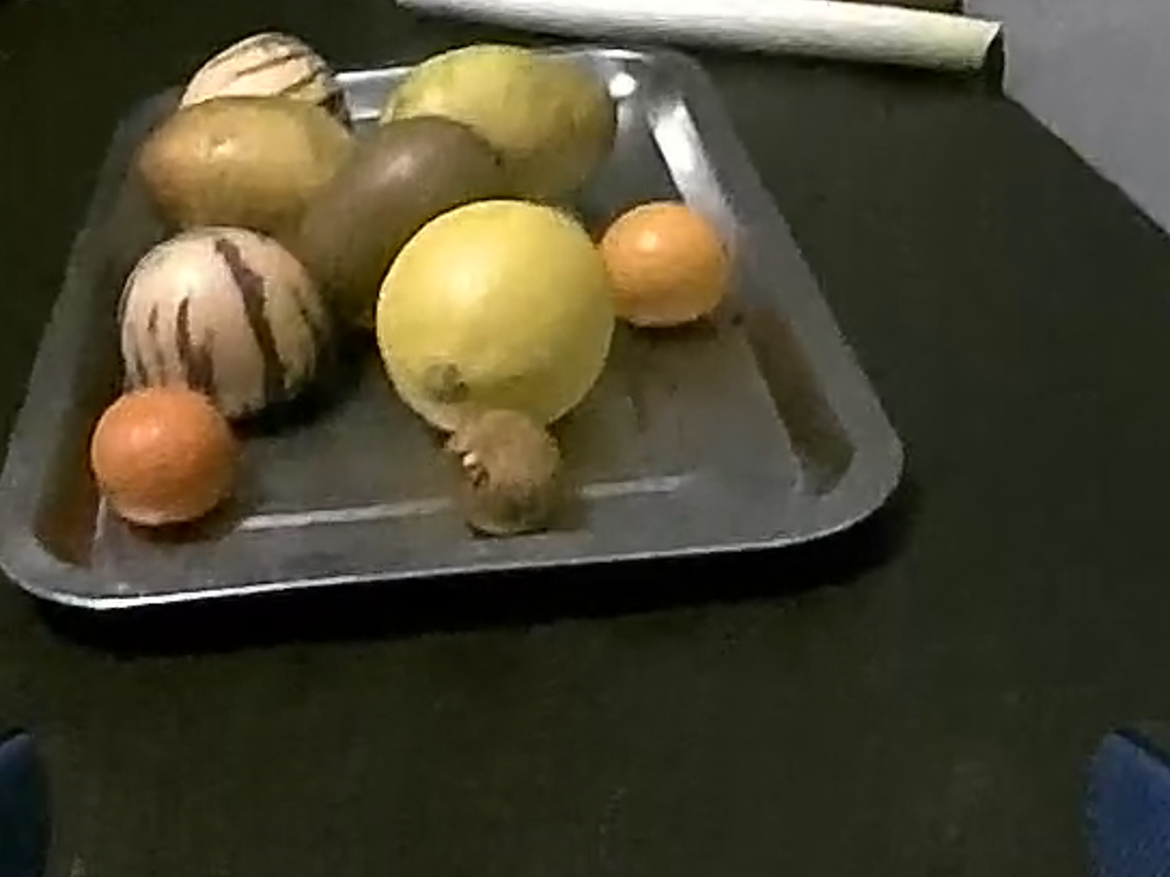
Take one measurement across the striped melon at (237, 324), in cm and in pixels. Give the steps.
True size ~ 5.2 cm
Endpoints: (122, 289), (324, 352)
Size in the image = sqrt((324 - 122)**2 + (352 - 289)**2) = 212 px
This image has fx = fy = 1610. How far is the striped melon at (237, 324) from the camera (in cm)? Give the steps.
Distance from the camera = focal length * true size / size in the image = 1610 * 5.2 / 212 = 39.5 cm
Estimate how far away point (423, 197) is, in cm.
40.9
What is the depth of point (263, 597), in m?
0.321
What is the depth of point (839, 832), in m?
0.277
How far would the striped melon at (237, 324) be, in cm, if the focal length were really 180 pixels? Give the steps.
Distance from the camera = focal length * true size / size in the image = 180 * 5.2 / 212 = 4.4 cm
